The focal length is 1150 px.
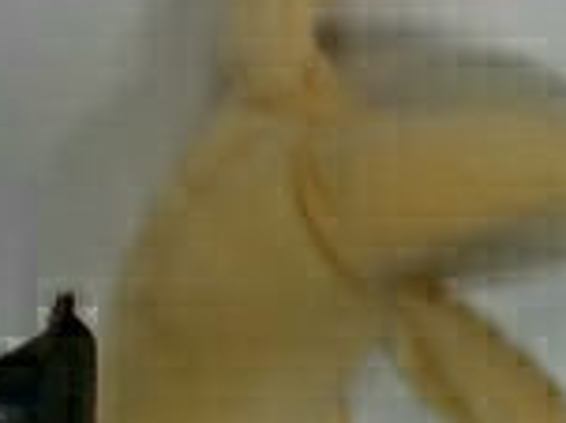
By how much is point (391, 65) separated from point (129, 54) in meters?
0.05

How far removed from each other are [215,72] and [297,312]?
0.04 metres

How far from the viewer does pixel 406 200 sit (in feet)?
0.63

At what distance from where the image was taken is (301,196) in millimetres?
195

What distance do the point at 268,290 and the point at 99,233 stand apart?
0.104 ft

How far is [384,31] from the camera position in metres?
0.21

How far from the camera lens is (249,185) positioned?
19.6 cm

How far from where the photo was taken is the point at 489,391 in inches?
8.26

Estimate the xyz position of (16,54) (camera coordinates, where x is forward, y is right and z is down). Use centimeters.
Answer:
(20.2, -4.7, -2.8)

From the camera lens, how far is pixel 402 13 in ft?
0.68

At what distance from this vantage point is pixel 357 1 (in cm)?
20.7

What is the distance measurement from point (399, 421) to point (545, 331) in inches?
1.22

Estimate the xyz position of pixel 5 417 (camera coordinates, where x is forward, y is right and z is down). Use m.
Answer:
(0.123, -0.030, 0.022)

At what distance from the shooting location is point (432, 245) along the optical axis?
19.6 centimetres

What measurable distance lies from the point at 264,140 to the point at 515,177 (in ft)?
0.13

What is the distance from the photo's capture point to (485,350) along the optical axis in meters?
0.21

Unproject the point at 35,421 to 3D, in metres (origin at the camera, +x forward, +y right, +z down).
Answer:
(0.123, -0.026, 0.022)
